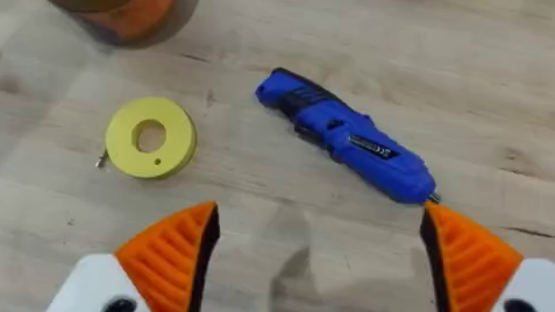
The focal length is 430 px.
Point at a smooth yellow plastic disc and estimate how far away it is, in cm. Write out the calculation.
Location: (155, 164)
Opposite edges: (106, 137), (196, 137)
Apparent size = 196 − 106 = 90 px
Real size ≈ 9.3 cm
Distance = focal length × real size / apparent size = 430 × 9.3 / 90 = 44.4 cm
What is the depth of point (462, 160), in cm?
45.6
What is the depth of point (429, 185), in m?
0.411
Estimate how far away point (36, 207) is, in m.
0.444
